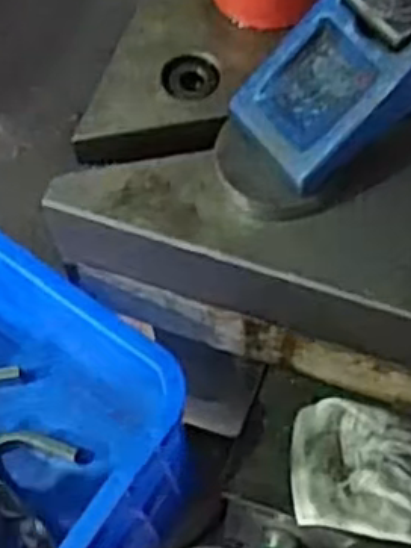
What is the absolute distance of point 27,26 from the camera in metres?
1.74

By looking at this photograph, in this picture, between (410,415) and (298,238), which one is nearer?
(298,238)

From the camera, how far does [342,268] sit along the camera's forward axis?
0.52 metres

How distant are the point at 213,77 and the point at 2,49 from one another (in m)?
1.25

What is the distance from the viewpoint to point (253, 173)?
509 mm

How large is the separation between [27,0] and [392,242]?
141.3cm

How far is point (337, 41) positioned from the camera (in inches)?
19.60

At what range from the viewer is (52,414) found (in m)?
0.74

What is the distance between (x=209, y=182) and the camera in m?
0.54

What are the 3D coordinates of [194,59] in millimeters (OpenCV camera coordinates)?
(-7, -127, 573)

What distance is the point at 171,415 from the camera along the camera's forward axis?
542 mm

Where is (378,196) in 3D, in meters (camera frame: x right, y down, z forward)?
(0.094, -0.042, 0.523)

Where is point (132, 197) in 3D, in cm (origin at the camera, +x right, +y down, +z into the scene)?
(-4.1, -4.2, 53.0)

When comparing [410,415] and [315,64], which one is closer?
[315,64]

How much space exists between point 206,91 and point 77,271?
0.14 metres

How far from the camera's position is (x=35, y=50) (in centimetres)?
170.8

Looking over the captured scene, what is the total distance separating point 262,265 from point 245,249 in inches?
0.52

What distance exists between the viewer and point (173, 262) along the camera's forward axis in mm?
571

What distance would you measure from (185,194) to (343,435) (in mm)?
190

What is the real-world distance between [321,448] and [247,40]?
25.7cm
